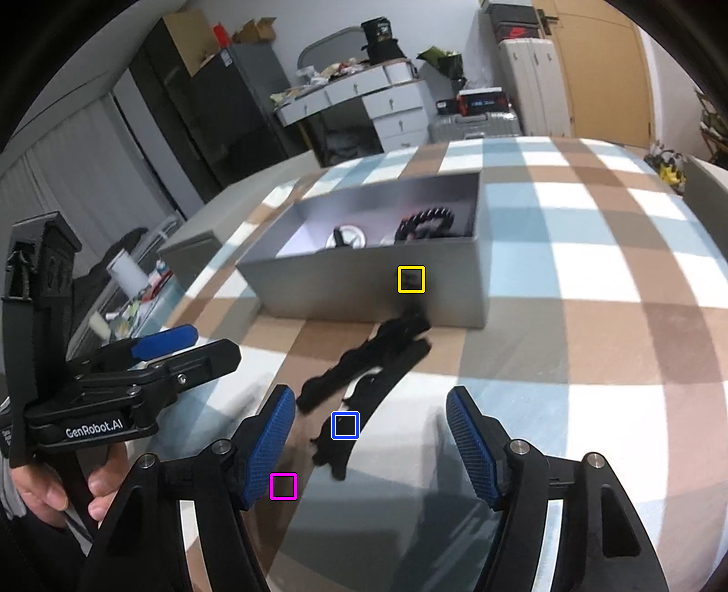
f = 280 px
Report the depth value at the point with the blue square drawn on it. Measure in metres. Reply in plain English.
It's 0.140m away.
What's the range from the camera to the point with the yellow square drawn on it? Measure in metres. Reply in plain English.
0.153m from the camera.
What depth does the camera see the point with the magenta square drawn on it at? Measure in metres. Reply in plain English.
I'd estimate 0.135m.
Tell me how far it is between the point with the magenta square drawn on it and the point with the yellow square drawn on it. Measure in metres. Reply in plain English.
Around 0.139m.
